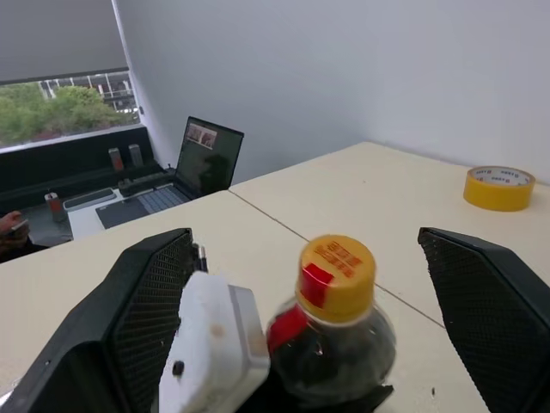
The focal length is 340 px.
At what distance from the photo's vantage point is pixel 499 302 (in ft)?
0.222

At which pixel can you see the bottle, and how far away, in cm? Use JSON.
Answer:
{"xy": [331, 345], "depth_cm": 13.6}

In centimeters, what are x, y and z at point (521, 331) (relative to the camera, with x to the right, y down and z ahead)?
(4.6, 2.3, 6.2)

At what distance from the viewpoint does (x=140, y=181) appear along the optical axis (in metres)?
0.925

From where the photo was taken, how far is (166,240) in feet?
0.281

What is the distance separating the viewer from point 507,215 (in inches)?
18.69

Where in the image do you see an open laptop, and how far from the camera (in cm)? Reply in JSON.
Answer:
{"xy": [202, 158], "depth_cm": 95.8}

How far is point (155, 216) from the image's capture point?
58.5cm

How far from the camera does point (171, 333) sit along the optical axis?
0.272 ft

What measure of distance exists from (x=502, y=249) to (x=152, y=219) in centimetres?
55.6

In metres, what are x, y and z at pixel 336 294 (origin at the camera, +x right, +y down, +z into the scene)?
(0.023, 0.031, 0.121)

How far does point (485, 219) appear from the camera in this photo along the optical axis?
46.9cm

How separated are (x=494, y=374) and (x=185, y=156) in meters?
1.002

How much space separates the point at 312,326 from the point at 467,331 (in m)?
0.067

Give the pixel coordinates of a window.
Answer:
(60, 107)

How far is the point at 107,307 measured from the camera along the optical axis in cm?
6.1

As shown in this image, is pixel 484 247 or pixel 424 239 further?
pixel 424 239

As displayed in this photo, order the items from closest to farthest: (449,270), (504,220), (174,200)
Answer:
(449,270), (504,220), (174,200)

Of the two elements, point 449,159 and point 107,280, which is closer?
point 107,280

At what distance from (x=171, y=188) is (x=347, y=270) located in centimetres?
87.3
